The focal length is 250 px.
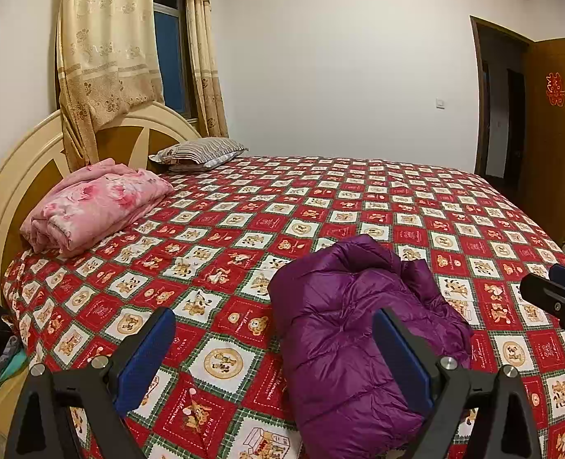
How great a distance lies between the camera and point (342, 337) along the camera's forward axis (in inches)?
10.10

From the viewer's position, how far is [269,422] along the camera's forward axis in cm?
22.4

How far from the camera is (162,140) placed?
144.0 cm

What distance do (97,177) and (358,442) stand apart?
111.2cm

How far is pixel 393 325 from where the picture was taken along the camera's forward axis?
94 millimetres

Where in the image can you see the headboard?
(15, 168)

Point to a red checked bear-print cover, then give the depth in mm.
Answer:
[270,217], 726 mm

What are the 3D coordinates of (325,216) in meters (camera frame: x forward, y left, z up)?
(0.738, -0.126, 0.039)

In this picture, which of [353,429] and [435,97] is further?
[435,97]

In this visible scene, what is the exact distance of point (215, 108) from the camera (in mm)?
1847

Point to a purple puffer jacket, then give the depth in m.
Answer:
(357, 324), 0.271 m

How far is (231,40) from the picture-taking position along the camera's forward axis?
6.489 ft

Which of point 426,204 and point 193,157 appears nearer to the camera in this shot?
point 426,204

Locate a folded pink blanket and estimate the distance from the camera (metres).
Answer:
(97, 205), 0.627 metres

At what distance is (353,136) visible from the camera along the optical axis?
216.4 cm

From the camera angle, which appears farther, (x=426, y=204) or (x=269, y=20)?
(x=269, y=20)

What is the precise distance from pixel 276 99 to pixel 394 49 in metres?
1.245

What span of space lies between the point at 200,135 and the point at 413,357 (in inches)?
79.91

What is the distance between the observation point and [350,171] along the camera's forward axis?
1.211 metres

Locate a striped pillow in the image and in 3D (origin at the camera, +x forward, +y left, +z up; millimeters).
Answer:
(200,151), at (1339, 465, 446)

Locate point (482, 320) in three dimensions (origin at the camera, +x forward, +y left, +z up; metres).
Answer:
(0.317, -0.352, -0.153)

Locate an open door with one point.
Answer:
[549,135]

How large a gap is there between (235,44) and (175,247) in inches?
92.73
